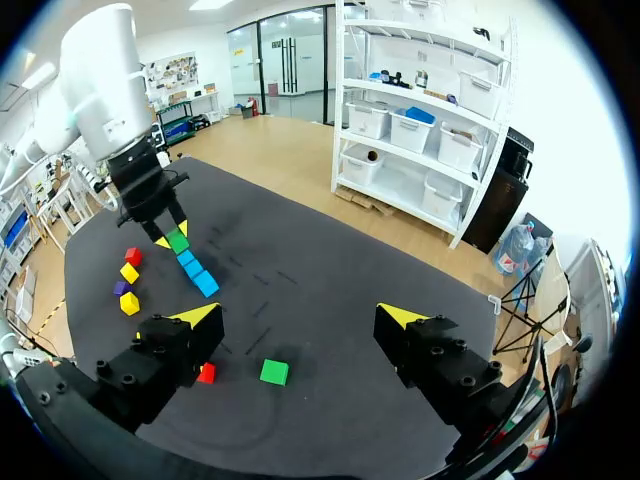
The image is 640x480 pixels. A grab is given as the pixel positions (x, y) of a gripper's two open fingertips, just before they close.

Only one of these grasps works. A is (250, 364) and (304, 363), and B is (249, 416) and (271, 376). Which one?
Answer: A

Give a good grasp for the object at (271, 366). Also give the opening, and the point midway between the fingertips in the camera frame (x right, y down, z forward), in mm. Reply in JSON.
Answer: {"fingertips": [[258, 369], [295, 378]], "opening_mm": 54, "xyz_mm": [-41, 194, 242]}

